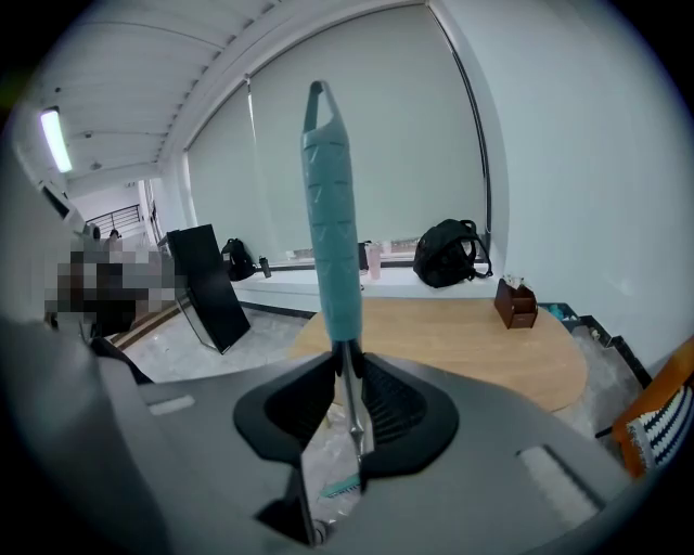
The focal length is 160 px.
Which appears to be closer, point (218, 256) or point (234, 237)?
point (218, 256)

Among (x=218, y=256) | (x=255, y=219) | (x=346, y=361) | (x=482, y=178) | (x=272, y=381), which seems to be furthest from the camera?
(x=255, y=219)

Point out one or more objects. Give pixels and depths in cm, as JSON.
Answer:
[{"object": "teal handle grip", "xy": [332, 218], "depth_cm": 7.1}]

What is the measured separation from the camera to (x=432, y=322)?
20.98 inches

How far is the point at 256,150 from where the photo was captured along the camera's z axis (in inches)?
46.21

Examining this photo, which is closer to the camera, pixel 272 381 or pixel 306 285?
pixel 272 381

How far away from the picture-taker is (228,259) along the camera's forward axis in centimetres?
163.0

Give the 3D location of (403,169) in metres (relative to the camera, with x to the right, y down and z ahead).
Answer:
(0.347, -0.664, 0.904)

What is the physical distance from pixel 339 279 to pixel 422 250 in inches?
35.11

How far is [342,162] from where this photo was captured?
0.066 meters

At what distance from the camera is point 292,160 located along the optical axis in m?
1.119

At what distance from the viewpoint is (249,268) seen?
1795 millimetres

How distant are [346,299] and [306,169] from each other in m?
0.068

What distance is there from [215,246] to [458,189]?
188.5 centimetres

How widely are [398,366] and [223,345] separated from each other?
1668 mm

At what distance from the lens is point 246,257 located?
1.764 metres

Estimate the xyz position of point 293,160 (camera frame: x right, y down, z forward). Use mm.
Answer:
(-445, -907, 1118)

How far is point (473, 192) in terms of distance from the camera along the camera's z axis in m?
0.814
